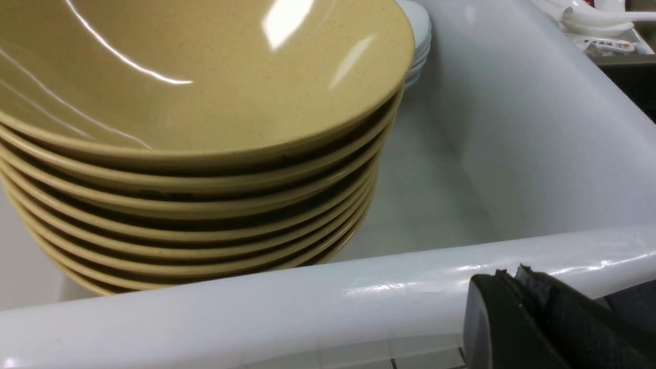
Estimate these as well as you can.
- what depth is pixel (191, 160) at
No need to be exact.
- 17 centimetres
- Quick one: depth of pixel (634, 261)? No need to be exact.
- 20 centimetres
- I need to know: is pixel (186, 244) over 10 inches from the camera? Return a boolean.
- false
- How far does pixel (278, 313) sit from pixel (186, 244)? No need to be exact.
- 5 centimetres
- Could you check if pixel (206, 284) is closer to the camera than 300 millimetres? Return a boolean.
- true
